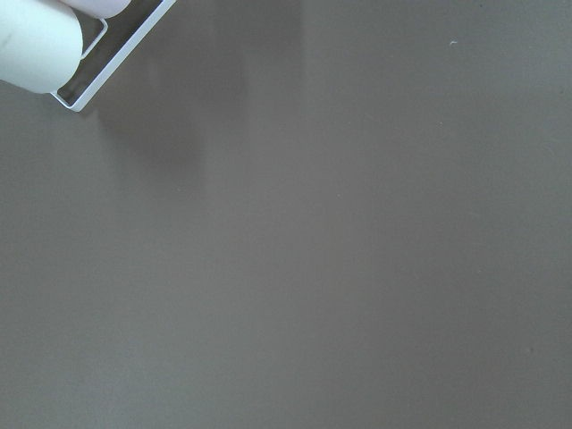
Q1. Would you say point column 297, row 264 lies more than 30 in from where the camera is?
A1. No

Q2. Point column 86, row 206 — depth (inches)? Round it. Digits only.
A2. 16

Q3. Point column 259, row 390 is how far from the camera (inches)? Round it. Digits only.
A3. 16

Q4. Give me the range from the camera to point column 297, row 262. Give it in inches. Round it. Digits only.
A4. 16

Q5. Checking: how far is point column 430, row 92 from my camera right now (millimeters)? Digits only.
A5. 390

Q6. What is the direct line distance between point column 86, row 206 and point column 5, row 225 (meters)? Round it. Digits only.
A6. 0.08

